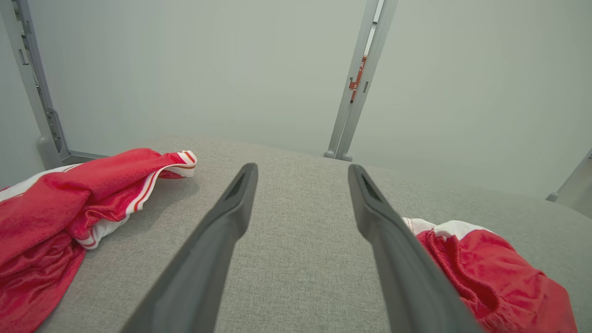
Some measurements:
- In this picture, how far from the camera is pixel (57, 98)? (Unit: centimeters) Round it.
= 75
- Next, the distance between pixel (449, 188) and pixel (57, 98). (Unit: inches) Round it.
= 48
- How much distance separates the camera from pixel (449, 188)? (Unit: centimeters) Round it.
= 48
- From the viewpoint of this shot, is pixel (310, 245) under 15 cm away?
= No.
